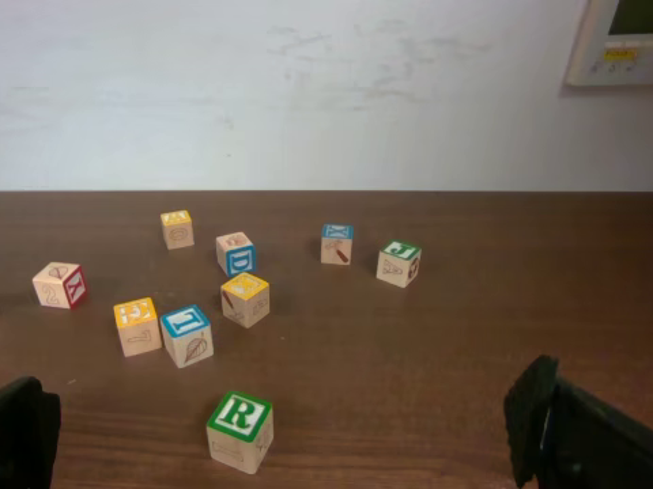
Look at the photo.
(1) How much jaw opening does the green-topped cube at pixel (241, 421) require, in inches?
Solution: Roughly 1.5 inches.
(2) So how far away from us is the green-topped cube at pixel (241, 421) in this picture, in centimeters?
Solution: Roughly 25.5 centimeters.
